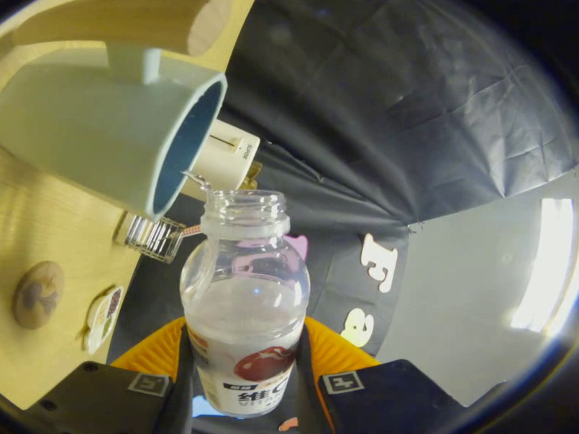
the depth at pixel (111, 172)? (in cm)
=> around 5.9 cm
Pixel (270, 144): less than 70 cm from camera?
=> no
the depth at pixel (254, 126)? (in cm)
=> around 113.3 cm
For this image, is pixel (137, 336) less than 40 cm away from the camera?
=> no
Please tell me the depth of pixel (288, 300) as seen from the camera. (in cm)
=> around 9.2 cm
